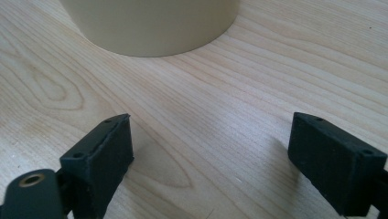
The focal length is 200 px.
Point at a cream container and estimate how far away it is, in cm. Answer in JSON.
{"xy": [156, 27], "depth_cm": 11.3}
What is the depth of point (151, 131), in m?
0.107
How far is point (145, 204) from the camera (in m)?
0.090
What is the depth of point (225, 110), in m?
0.113
